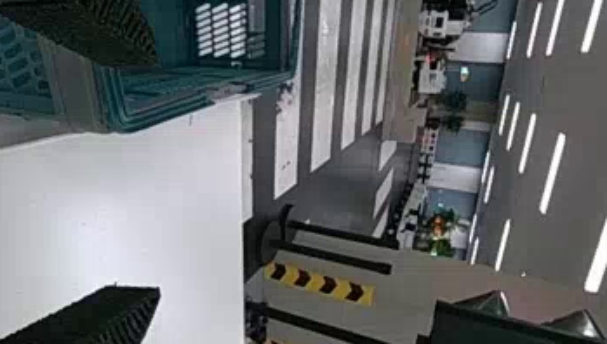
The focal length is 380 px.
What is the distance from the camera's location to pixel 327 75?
3.44 metres

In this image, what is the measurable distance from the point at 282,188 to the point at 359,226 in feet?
11.27

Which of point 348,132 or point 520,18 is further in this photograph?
point 520,18

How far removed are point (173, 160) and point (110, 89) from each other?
0.31 meters

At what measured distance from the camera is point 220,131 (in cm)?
62.5

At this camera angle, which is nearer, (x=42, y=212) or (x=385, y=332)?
(x=42, y=212)

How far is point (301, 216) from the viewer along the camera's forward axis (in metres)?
3.39

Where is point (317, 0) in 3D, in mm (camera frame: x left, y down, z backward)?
(-108, -1322, -2915)

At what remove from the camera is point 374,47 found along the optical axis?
4976 millimetres

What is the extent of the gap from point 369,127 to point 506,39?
10.46m

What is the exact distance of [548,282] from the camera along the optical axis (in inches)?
109.38

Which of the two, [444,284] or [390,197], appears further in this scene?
[390,197]

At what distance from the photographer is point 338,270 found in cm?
280.3

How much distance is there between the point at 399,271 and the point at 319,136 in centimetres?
138.1

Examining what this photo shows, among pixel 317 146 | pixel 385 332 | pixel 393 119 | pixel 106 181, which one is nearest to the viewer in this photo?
pixel 106 181

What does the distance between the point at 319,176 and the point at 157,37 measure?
3.23m

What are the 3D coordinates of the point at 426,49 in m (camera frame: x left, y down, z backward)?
(-3.036, -3.018, -9.296)

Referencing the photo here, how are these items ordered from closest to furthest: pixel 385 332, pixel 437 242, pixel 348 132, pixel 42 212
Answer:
pixel 42 212
pixel 385 332
pixel 348 132
pixel 437 242

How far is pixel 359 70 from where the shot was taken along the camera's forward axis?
441.8 cm

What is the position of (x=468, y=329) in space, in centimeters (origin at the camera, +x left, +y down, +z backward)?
(-71.1, 67.8, -160.8)

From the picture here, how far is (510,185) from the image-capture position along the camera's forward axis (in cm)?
873.9

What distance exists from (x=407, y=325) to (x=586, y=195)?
3.26 m

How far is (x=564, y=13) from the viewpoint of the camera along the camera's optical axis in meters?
6.77
